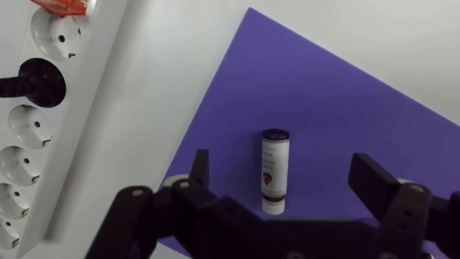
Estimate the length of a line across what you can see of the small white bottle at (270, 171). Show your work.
Real size ≈ 2.4 cm
Opposite edges: (261, 171), (287, 172)
Size in pixels = √((287 - 261)² + (172 - 171)²) = 26 px
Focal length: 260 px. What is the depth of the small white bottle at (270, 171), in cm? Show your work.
Depth = focal length × real size / size in pixels = 260 × 2.4 / 26 = 24.0 cm
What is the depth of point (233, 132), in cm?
25.4
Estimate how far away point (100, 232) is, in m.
0.086
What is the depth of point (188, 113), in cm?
25.4
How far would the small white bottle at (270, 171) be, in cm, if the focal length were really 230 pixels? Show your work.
Depth = focal length × real size / size in pixels = 230 × 2.4 / 26 = 21.2 cm
